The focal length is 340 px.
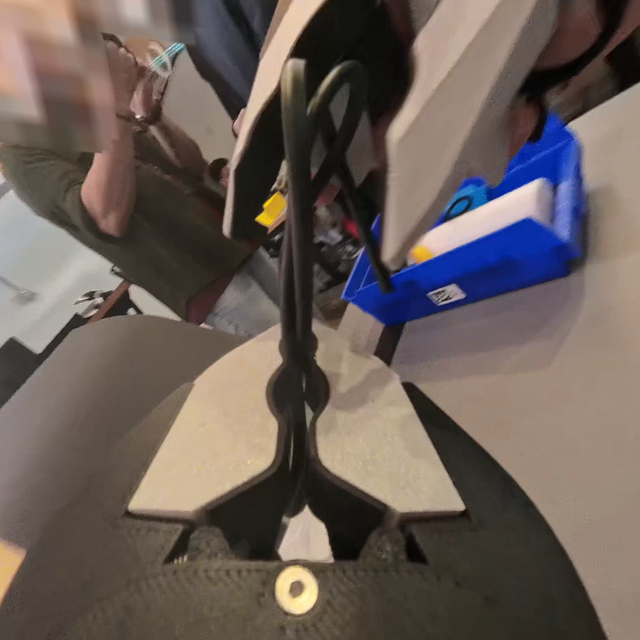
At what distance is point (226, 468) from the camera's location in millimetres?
67

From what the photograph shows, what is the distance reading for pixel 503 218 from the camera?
1.487 ft

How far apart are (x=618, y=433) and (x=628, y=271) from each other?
0.569ft

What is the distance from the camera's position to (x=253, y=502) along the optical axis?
0.208ft

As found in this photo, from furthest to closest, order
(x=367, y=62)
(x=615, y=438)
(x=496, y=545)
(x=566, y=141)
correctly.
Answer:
(x=566, y=141) → (x=615, y=438) → (x=367, y=62) → (x=496, y=545)

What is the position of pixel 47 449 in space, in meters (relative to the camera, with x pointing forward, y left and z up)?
(0.347, 0.301, -0.145)

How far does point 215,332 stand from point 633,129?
0.59 m

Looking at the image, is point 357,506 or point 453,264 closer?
point 357,506

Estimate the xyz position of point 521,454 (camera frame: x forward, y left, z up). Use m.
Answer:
(0.313, -0.183, -0.126)

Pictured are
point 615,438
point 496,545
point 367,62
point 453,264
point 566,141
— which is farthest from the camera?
point 566,141

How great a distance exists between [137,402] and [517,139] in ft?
1.33

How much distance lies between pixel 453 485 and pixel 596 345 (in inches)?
13.87

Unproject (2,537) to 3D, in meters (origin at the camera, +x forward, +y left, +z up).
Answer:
(0.280, 0.294, -0.203)

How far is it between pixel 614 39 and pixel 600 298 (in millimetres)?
289

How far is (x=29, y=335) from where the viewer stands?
3.50 metres

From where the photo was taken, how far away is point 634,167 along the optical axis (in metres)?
0.45

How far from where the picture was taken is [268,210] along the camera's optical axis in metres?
2.55

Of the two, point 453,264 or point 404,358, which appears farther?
point 404,358

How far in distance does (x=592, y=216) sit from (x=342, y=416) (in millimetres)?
498

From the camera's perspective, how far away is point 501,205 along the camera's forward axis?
18.11 inches

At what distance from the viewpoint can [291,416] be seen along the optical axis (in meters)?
0.10

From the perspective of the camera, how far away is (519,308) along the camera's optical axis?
42.6 cm

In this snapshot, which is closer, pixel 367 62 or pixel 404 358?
pixel 367 62
